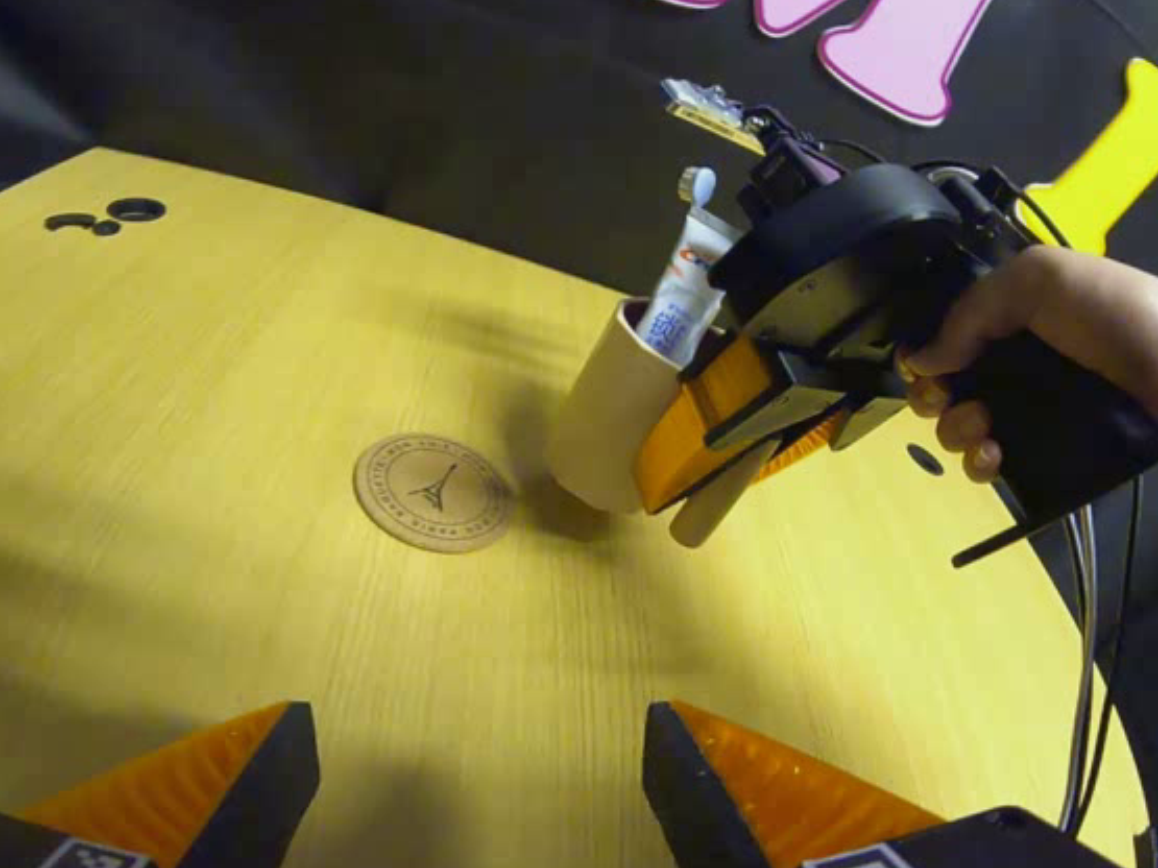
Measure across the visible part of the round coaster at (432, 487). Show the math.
Physical size ~ 8.6 cm
Edges: (356, 473), (509, 512)
Apparent size = sqrt((509 - 356)**2 + (512 - 473)**2) = 158 px
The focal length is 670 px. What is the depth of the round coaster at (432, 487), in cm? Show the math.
Depth = focal length * physical size / apparent size = 670 * 8.6 / 158 = 36.5 cm
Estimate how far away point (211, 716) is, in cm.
21.7
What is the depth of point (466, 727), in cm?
25.0
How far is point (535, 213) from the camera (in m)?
0.583
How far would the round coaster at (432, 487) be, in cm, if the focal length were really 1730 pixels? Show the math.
Depth = focal length * physical size / apparent size = 1730 * 8.6 / 158 = 94.2 cm
